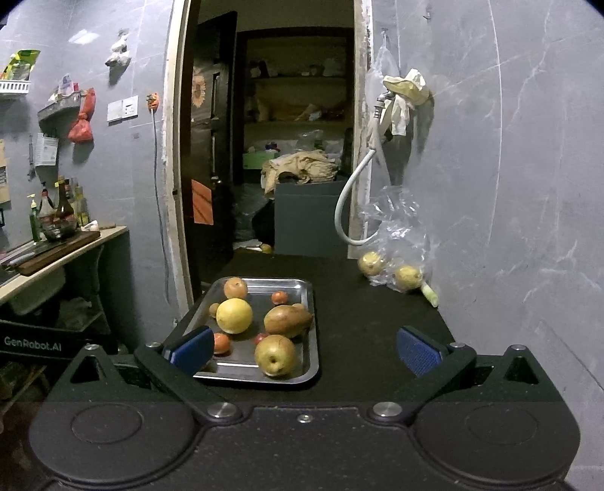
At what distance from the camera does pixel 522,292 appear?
It's roughly 254 millimetres from the lens.
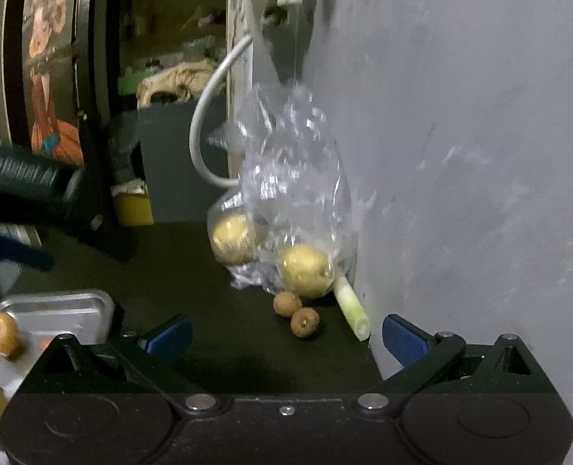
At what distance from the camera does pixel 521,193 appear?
It's roughly 96 millimetres from the lens.
